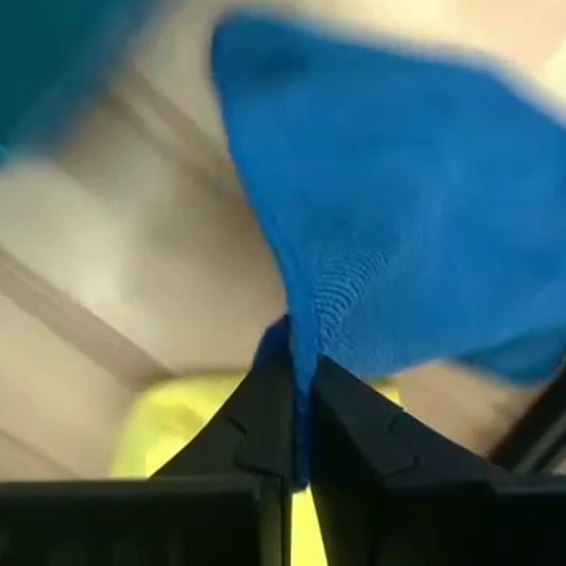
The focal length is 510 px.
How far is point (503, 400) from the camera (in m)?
0.272
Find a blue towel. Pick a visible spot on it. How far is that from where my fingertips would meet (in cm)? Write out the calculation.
Where the fingertips would meet: pixel (307, 369), depth ≈ 10.9 cm
Blue towel: pixel (467, 233), depth ≈ 23.9 cm
Forward = object depth - fingertip depth = 23.9 - 10.9 = 13.0 cm
Right of the fingertips ≈ 8.8 cm
Down from the fingertips ≈ -4.1 cm
Total distance = √(forward² + right² + down²) = √(13.0² + 8.8² + (-4.1)²) = 16.2 cm
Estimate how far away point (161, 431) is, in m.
0.233
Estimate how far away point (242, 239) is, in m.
0.248
